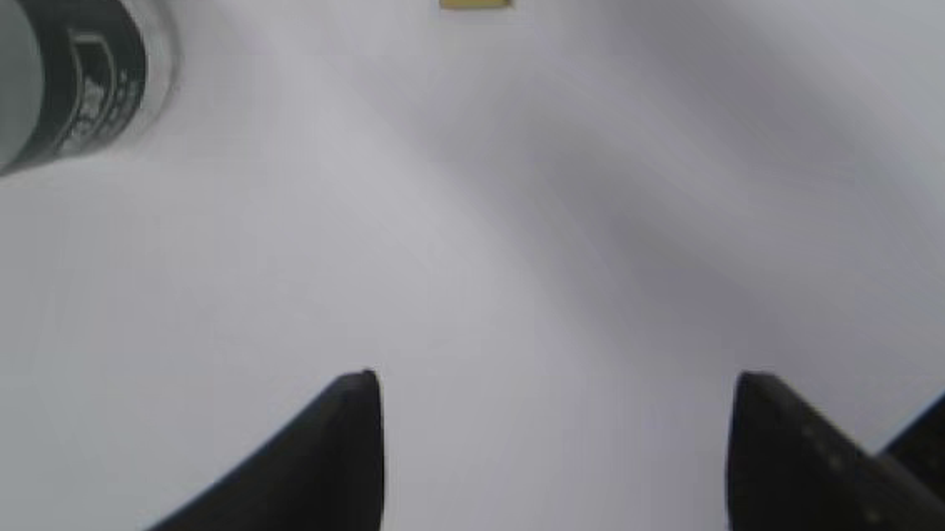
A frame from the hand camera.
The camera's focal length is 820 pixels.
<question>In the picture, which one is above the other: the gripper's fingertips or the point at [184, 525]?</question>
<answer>The gripper's fingertips</answer>
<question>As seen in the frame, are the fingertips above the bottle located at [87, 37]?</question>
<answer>No</answer>
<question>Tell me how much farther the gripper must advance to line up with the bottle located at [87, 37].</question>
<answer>Roughly 11.3 centimetres</answer>
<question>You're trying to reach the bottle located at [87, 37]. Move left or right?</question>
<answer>Left</answer>
